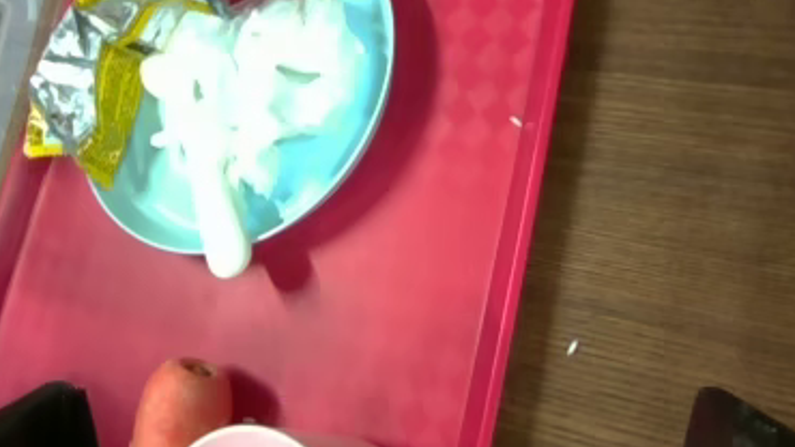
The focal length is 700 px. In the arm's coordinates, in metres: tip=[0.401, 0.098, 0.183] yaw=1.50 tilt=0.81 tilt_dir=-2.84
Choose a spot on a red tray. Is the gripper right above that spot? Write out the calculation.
Red tray: pixel (357, 327)
Where the gripper would land: (561, 399)
Gap right in the picture ≈ -0.085 m
Gap up in the picture ≈ 0.029 m
Picture right, in the arm's axes = (cos(yaw), sin(yaw)) = (cos(1.50), sin(1.50)) = (0.071, 0.997)
Picture up, in the arm's axes = (-sin(yaw), cos(yaw)) = (-0.997, 0.071)
Move = gap right * picture right + gap up * picture up = -0.085 * (0.071, 0.997) + 0.029 * (-0.997, 0.071) = (-0.035, -0.083) m
New position = tip + move = (0.401, 0.098) + (-0.035, -0.083) = (0.366, 0.015) m
Length of the move = sqrt((-0.035)^2 + (-0.083)^2) = 0.090 m
Lined up (within 0.02 m)? 0.090 >= 0.02, so no
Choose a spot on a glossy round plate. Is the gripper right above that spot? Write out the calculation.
Glossy round plate: pixel (147, 205)
Where the gripper would land: (561, 399)
Gap right in the picture ≈ -0.200 m
Gap up in the picture ≈ 0.091 m
Picture right, in the arm's axes = (cos(yaw), sin(yaw)) = (cos(1.50), sin(1.50)) = (0.071, 0.997)
Picture up, in the arm's axes = (-sin(yaw), cos(yaw)) = (-0.997, 0.071)
Move = gap right * picture right + gap up * picture up = -0.200 * (0.071, 0.997) + 0.091 * (-0.997, 0.071) = (-0.105, -0.193) m
New position = tip + move = (0.401, 0.098) + (-0.105, -0.193) = (0.296, -0.095) m
Length of the move = sqrt((-0.105)^2 + (-0.193)^2) = 0.220 m
Lined up (within 0.02 m)? 0.220 >= 0.02, so no
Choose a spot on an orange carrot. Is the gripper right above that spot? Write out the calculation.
Orange carrot: pixel (185, 398)
Where the gripper would land: (561, 399)
Gap right in the picture ≈ -0.148 m
Gap up in the picture ≈ -0.001 m
Picture right, in the arm's axes = (cos(yaw), sin(yaw)) = (cos(1.50), sin(1.50)) = (0.071, 0.997)
Picture up, in the arm's axes = (-sin(yaw), cos(yaw)) = (-0.997, 0.071)
Move = gap right * picture right + gap up * picture up = -0.148 * (0.071, 0.997) + (-0.001) * (-0.997, 0.071) = (-0.010, -0.148) m
New position = tip + move = (0.401, 0.098) + (-0.010, -0.148) = (0.391, -0.050) m
Length of the move = sqrt((-0.010)^2 + (-0.148)^2) = 0.148 m
Lined up (within 0.02 m)? 0.148 >= 0.02, so no
